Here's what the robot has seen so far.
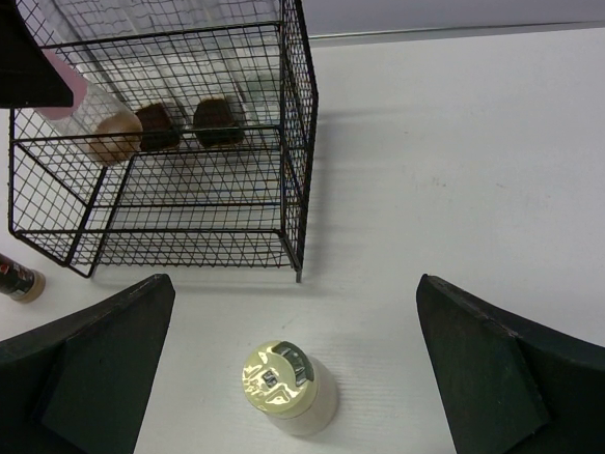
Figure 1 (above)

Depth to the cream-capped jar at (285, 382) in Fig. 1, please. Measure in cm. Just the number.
26
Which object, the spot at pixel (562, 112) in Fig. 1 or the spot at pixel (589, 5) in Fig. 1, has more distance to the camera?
spot at pixel (589, 5) in Fig. 1
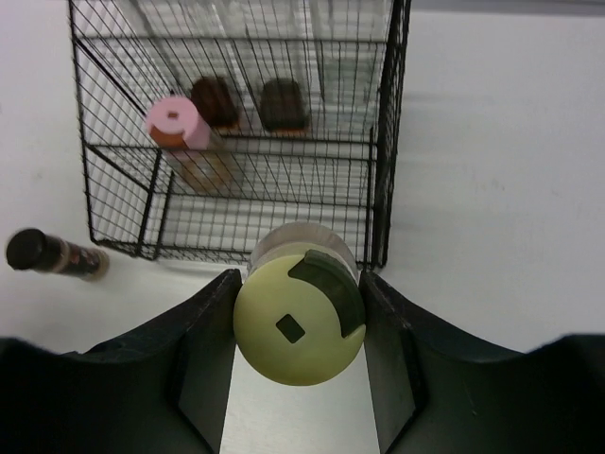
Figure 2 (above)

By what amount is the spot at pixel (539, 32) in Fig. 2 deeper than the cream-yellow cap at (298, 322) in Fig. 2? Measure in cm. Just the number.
34
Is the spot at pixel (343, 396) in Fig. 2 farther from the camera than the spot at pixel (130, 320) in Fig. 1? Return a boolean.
True
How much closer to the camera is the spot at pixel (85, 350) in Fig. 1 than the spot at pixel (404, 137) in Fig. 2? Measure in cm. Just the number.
36
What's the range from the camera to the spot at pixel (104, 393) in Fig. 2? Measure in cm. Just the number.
5
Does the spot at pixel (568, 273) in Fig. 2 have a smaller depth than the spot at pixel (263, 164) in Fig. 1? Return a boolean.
True
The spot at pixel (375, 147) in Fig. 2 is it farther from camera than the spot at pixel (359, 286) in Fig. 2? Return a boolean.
True
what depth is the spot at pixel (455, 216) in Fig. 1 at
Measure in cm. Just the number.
42
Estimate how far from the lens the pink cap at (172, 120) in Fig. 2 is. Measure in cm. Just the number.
32
